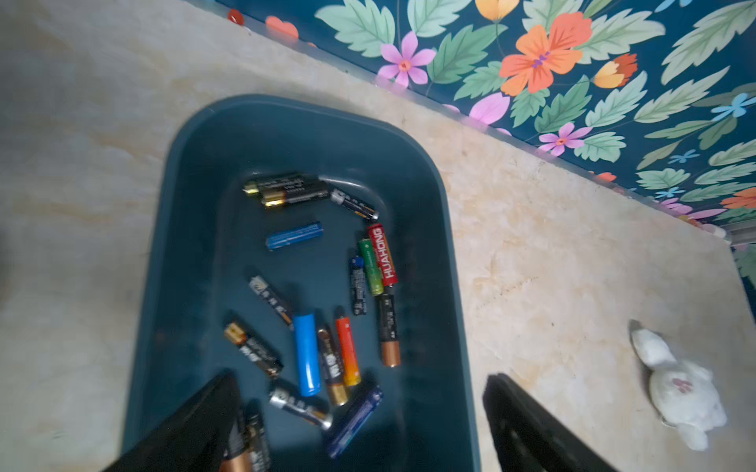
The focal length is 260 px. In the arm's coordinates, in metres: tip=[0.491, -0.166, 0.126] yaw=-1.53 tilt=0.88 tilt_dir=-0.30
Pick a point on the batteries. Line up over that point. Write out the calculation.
Batteries: at (306, 353)
Spot straight below the gripper: (317, 362)
Gap right in the image ≈ -0.008 m
Gap up in the image ≈ 0.006 m
Image right, in the arm's axes = (cos(yaw), sin(yaw)) = (cos(-1.53), sin(-1.53)) = (0.041, -0.999)
Image up, in the arm's axes = (-sin(yaw), cos(yaw)) = (0.999, 0.041)
Move = gap right × image right + gap up × image up = -0.008 × (0.041, -0.999) + 0.006 × (0.999, 0.041) = (0.006, 0.008) m
New position = tip + move = (0.491, -0.166) + (0.006, 0.008) = (0.497, -0.158) m
Length of the move = √(0.006² + 0.008²) = 0.010 m
Lined up before the move (within 0.02 m)? 0.010 < 0.02, so yes
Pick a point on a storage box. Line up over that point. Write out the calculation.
Storage box: at (184, 212)
Spot straight below the gripper: (317, 362)
Gap right in the image ≈ -0.085 m
Gap up in the image ≈ 0.078 m
Image right, in the arm's axes = (cos(yaw), sin(yaw)) = (cos(-1.53), sin(-1.53)) = (0.041, -0.999)
Image up, in the arm's axes = (-sin(yaw), cos(yaw)) = (0.999, 0.041)
Move = gap right × image right + gap up × image up = -0.085 × (0.041, -0.999) + 0.078 × (0.999, 0.041) = (0.074, 0.088) m
New position = tip + move = (0.491, -0.166) + (0.074, 0.088) = (0.565, -0.078) m
Length of the move = √(0.074² + 0.088²) = 0.115 m
Lined up before the move (within 0.02 m)? 0.115 ≥ 0.02, so no
